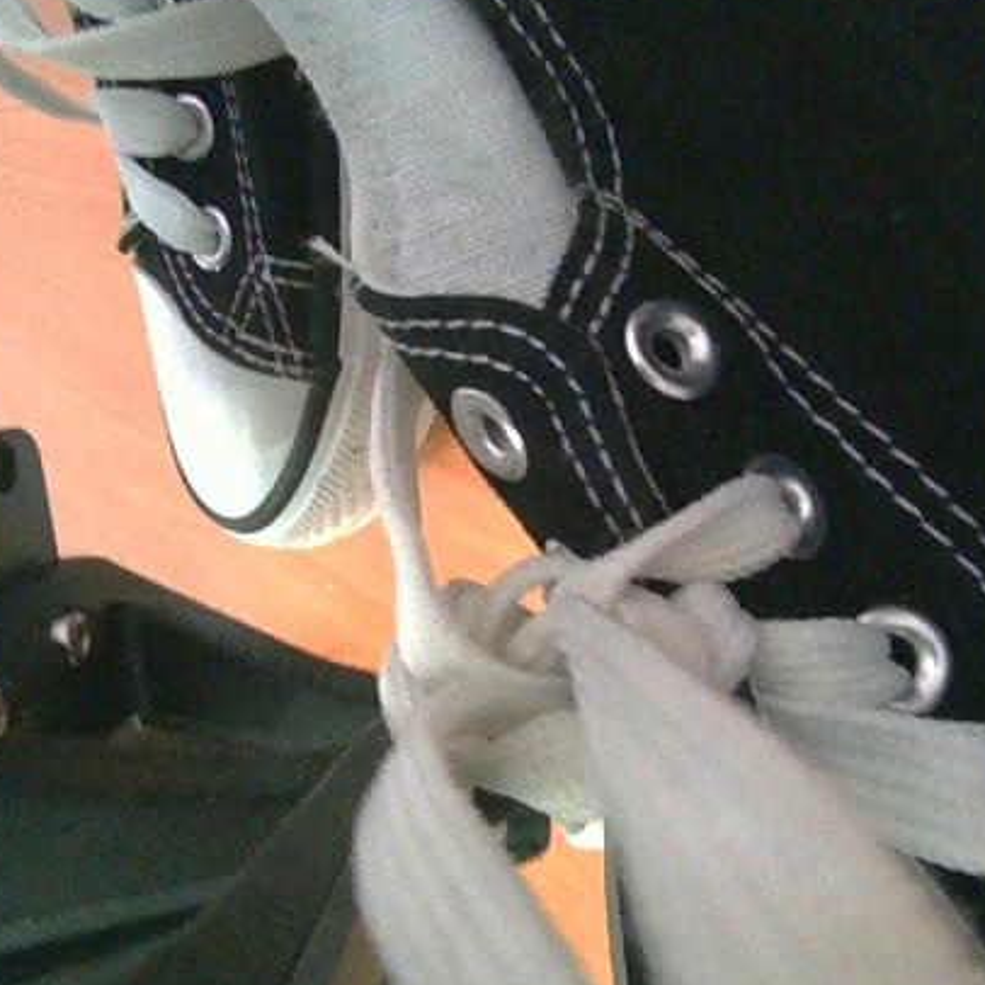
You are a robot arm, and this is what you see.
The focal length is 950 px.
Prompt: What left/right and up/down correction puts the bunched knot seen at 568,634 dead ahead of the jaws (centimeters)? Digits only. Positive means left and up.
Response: (-0.4, 1.8)

